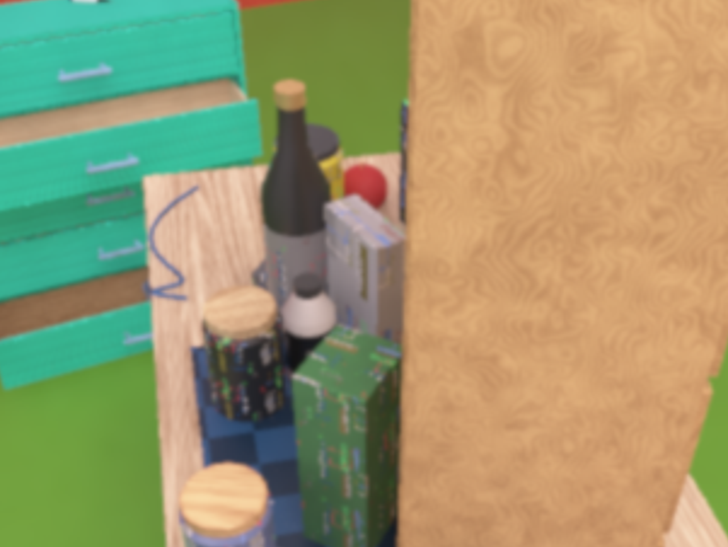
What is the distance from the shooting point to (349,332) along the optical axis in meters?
0.843

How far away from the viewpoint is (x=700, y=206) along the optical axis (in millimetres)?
527

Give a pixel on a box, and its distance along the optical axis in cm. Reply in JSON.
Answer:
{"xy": [349, 439], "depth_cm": 80.9}

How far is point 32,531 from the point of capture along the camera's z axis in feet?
6.356

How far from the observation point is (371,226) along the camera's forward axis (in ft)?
3.305

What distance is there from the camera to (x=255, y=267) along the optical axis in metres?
1.273

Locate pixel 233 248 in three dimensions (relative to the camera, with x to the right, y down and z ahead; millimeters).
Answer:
(-168, -31, 1308)

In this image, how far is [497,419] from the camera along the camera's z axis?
633 millimetres

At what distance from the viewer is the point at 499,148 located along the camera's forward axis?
1.698 feet

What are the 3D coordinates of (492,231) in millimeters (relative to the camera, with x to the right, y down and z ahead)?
(71, -23, 548)

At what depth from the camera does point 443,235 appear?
0.552 meters

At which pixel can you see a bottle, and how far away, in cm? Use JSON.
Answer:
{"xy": [305, 320], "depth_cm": 103.4}
